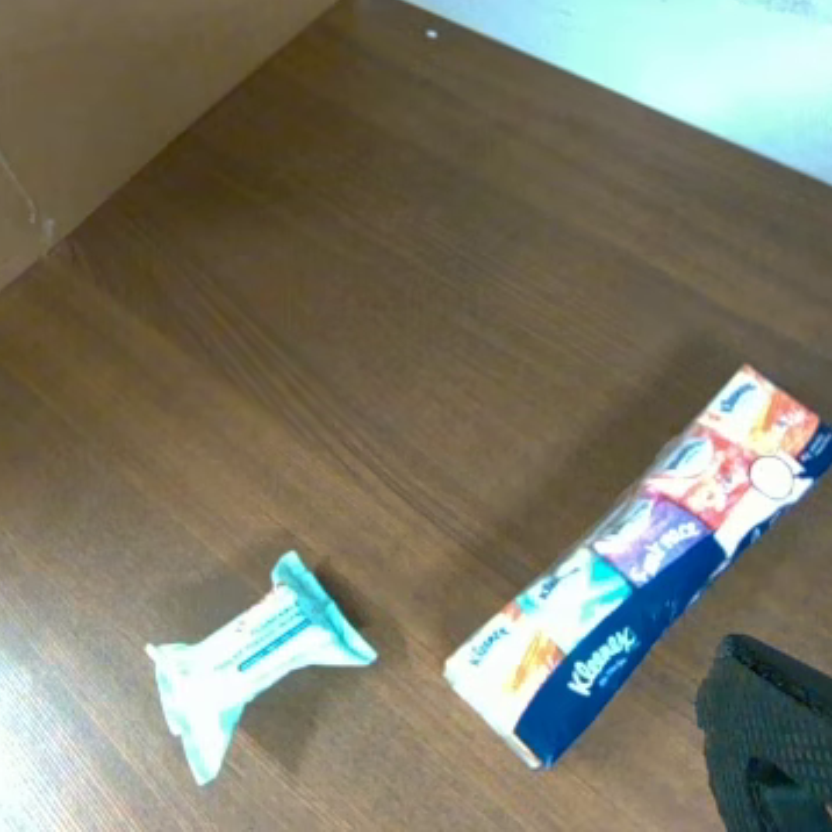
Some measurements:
1. If the long Kleenex tissue pack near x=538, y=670 were removed, would the number of items to the right of the gripper, from the camera's view, go down?
yes
2. If you trim the photo inward from its left edge, which gets cut off first, the teal wipes packet near x=291, y=633 or the long Kleenex tissue pack?
the teal wipes packet
